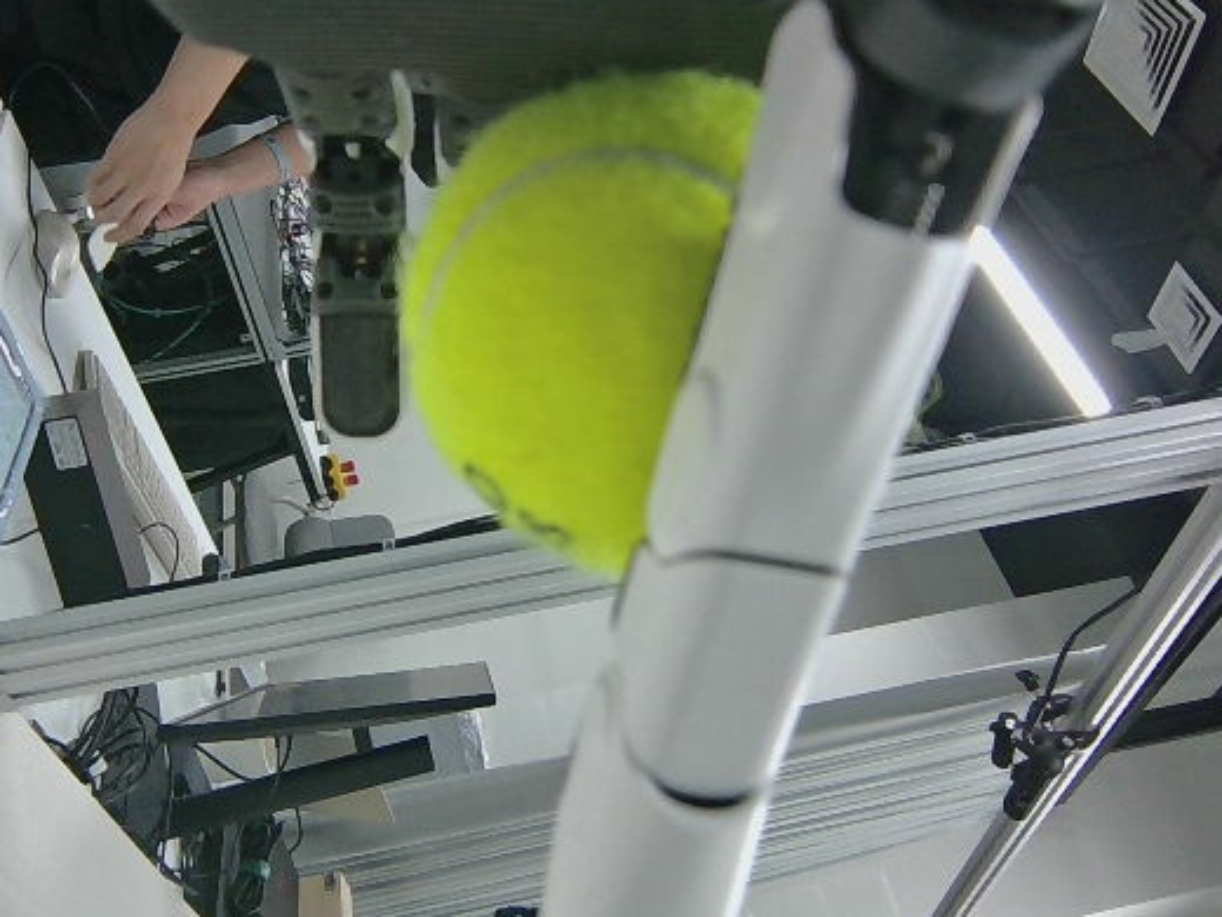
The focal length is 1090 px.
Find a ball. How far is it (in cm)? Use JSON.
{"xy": [565, 257], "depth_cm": 11.0}
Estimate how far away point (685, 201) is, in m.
0.108
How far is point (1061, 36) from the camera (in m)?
0.079
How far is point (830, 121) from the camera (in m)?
0.085
